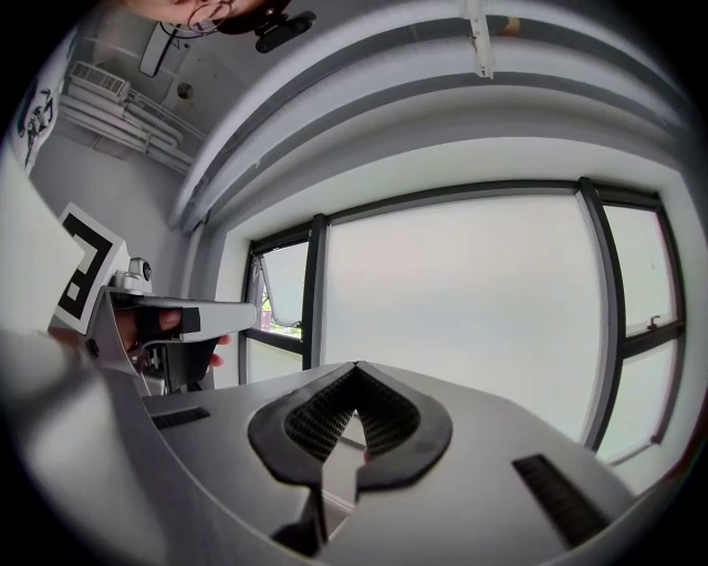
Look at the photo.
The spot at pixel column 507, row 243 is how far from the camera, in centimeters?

Close to 63.4 centimeters.

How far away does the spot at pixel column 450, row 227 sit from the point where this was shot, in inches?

That's 30.7 inches.

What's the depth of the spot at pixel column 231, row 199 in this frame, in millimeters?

Maybe 1193 millimeters.

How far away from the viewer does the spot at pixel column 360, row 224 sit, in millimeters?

Depth: 1038 millimeters.

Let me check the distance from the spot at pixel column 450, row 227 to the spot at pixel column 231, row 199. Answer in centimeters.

About 171.6 centimeters.

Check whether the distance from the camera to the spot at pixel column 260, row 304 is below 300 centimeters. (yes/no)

yes

